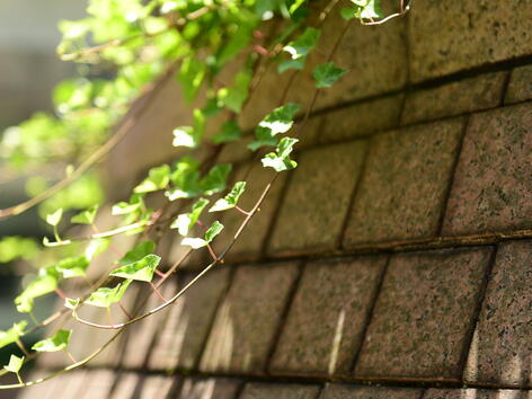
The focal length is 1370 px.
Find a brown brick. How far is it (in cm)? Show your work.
Pixel: (424, 315)
Edges: (384, 375), (468, 248)
Size in pixels = sqrt((468 - 384)^2 + (375 - 248)^2) = 152 px
Physical size: about 11.4 cm
Distance from the camera = focal length * physical size / size in pixels = 1370 * 11.4 / 152 = 102.8 cm
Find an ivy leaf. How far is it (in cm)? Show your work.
Pixel: (139, 268)
Edges: (109, 274), (160, 259)
Size in pixels = sqrt((160 - 109)^2 + (274 - 259)^2) = 53 px
Physical size: about 4.0 cm
Distance from the camera = focal length * physical size / size in pixels = 1370 * 4.0 / 53 = 103.4 cm
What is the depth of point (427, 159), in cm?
109.1
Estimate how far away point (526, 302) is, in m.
0.958
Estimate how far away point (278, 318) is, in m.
1.183
